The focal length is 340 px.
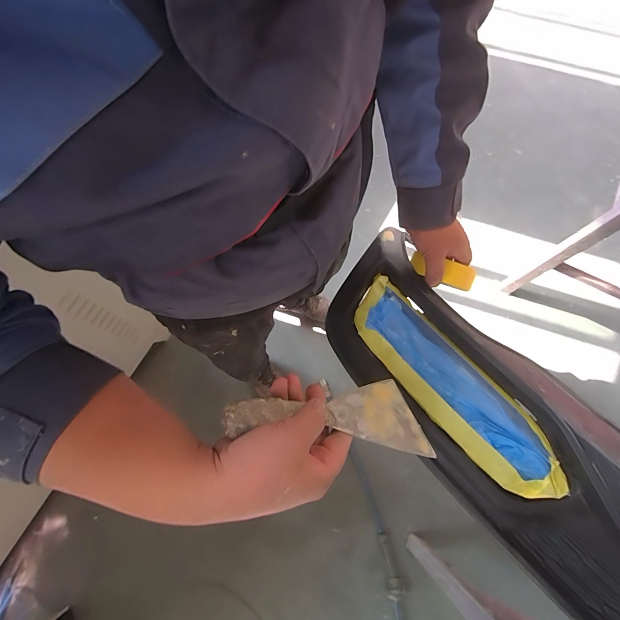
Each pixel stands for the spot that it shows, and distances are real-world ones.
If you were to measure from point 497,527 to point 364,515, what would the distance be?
0.795 metres

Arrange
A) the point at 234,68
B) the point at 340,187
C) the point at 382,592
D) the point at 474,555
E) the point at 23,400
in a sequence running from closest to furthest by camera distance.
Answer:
the point at 234,68
the point at 23,400
the point at 340,187
the point at 382,592
the point at 474,555

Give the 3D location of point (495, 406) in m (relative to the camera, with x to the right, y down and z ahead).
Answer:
(0.204, 0.106, 0.369)

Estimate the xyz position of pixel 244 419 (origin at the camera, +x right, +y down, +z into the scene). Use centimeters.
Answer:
(-4.9, 8.2, 25.2)

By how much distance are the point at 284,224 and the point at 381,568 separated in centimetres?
110.9

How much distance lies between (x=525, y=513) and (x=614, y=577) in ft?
0.290

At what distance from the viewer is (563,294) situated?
1297 mm

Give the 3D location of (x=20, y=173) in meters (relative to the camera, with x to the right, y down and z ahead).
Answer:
(-0.101, -0.048, 0.117)

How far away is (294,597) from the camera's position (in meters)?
1.073

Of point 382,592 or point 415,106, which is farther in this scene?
point 382,592

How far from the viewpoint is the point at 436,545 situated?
3.571 ft

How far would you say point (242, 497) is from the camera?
21.8cm

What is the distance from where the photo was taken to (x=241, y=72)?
0.523ft

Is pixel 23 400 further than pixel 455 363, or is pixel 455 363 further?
pixel 455 363

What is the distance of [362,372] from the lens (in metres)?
0.445

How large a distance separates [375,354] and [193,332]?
0.244 meters

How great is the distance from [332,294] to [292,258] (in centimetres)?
91.8

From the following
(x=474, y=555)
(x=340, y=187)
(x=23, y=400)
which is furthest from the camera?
(x=474, y=555)

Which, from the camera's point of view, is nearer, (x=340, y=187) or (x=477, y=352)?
(x=340, y=187)

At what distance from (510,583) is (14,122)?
5.238 feet

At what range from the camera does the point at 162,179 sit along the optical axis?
14.3 cm

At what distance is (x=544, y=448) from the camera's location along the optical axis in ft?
1.143

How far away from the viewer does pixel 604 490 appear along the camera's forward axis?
12.65 inches
